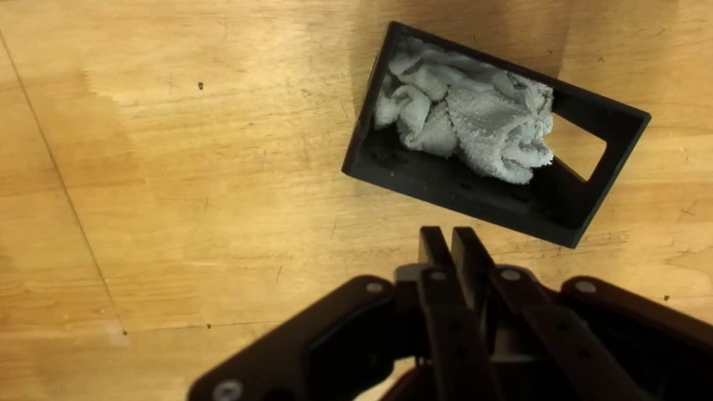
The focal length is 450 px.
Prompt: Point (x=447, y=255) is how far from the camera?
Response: 14.4 centimeters

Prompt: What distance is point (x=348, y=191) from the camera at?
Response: 38.2 centimeters

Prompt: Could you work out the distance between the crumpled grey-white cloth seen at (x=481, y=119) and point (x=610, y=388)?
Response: 20.8 centimeters

